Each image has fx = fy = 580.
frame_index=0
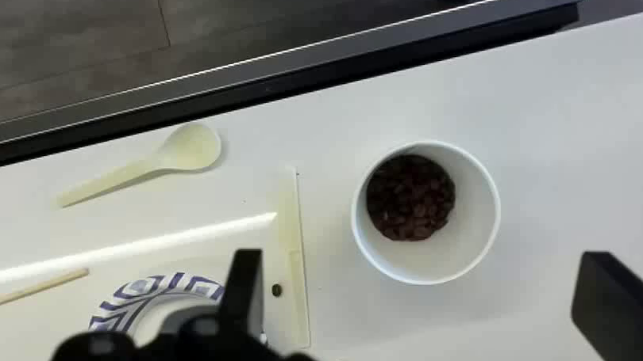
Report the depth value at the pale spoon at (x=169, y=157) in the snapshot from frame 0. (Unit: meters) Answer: 0.47
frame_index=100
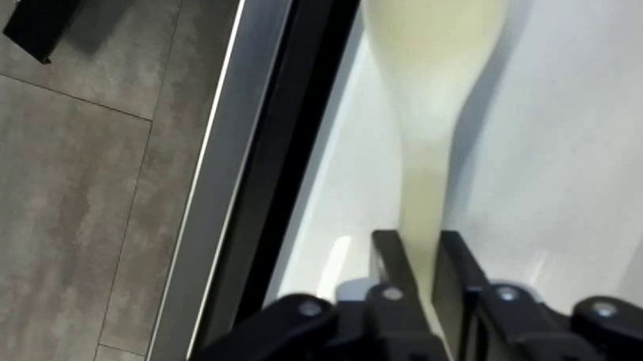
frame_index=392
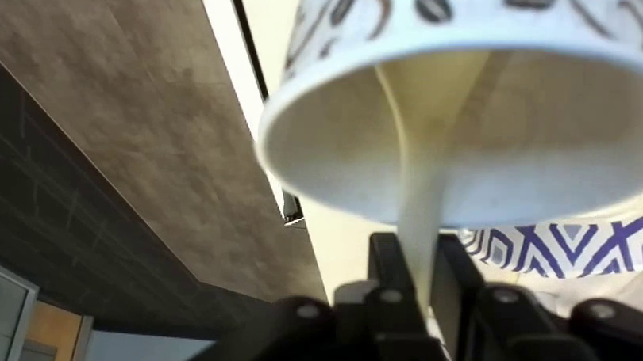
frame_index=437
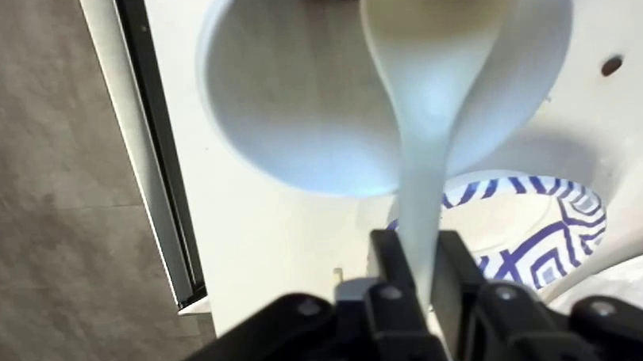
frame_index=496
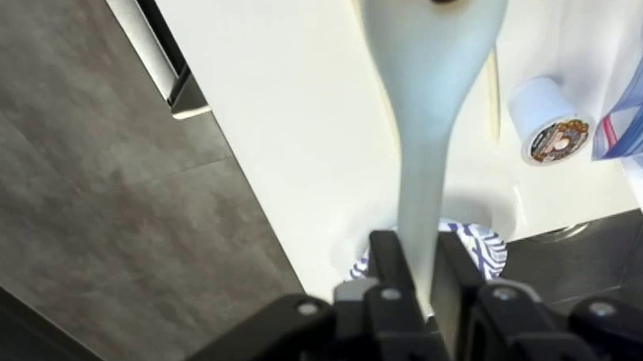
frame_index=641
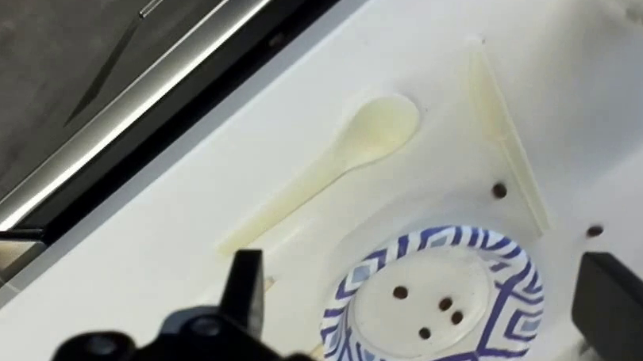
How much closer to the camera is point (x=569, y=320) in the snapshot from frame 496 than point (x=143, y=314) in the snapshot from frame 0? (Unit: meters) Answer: 0.34
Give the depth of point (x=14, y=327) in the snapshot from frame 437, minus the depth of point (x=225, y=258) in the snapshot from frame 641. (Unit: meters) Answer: 2.00
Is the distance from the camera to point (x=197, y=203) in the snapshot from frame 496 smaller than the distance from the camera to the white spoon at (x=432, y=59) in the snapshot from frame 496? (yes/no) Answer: No.
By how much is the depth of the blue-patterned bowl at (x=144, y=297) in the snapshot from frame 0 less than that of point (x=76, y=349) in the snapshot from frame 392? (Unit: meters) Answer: 4.86
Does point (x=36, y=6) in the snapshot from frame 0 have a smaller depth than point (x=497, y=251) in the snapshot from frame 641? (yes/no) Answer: No.
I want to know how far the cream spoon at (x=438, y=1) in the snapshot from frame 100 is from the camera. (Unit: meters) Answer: 0.16
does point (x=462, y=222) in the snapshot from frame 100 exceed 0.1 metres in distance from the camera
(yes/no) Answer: Yes.
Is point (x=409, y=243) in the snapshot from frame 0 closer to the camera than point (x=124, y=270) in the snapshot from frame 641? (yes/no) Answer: No.
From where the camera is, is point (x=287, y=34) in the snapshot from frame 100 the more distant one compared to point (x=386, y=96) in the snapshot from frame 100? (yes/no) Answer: Yes.
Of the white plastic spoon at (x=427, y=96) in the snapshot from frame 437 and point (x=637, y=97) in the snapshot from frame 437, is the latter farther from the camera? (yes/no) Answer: Yes.
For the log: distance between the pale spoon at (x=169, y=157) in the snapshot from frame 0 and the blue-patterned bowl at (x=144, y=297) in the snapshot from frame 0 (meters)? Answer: 0.11
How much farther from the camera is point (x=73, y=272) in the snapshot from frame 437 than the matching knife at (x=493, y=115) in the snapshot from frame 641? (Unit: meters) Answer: 1.70
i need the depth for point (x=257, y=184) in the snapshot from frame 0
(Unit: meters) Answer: 0.47
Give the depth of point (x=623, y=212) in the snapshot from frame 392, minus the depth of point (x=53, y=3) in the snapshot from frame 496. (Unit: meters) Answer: -0.87
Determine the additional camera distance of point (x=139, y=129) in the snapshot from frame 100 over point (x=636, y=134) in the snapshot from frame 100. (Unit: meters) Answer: 0.87
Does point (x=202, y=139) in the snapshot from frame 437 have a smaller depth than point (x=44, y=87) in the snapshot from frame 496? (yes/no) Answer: Yes.
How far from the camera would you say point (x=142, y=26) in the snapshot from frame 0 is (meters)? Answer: 1.34
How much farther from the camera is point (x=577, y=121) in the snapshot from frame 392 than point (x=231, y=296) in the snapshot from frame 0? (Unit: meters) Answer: 0.04
